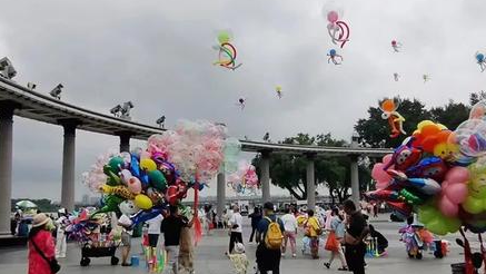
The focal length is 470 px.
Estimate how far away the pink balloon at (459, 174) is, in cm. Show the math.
Edge pixels: (445, 175), (470, 173)
Actual span ≈ 38.7 cm
Span in the image = √((470 − 445)² + (175 − 173)²) = 25 px
Depth = focal length × actual span / span in the image = 470 × 38.7 / 25 = 727.6 cm
